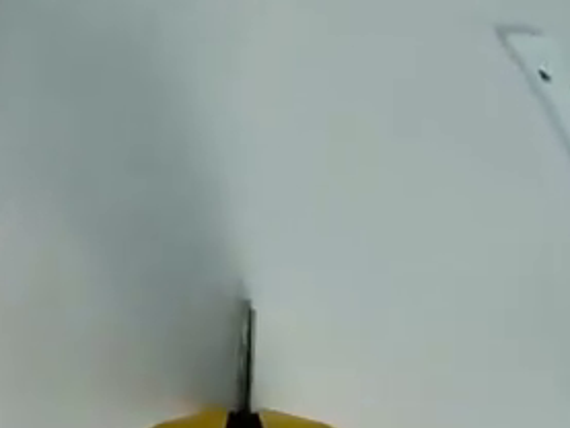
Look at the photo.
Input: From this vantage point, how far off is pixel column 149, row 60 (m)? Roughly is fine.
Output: 0.16 metres
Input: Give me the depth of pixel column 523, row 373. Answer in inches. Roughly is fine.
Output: 6 inches
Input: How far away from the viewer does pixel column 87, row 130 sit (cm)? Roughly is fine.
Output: 14 centimetres
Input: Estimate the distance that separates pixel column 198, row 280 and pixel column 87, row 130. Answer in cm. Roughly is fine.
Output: 7 centimetres
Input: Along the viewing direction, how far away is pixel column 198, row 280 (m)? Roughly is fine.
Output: 0.14 metres
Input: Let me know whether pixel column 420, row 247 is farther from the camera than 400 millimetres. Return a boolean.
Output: false
